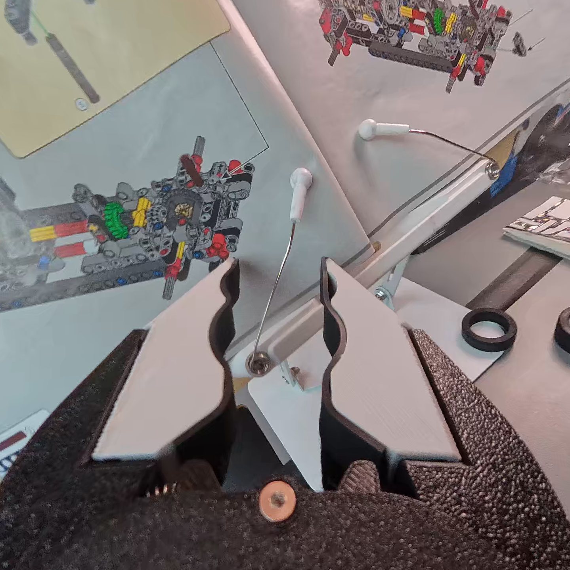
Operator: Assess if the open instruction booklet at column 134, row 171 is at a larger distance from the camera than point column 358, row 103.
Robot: no
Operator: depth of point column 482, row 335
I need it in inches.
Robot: Roughly 12 in.
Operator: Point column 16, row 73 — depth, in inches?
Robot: 5 in from the camera.
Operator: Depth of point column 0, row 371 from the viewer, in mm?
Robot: Around 142 mm.
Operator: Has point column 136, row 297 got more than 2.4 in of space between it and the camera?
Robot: yes
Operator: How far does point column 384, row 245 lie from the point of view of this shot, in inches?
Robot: About 7 in.
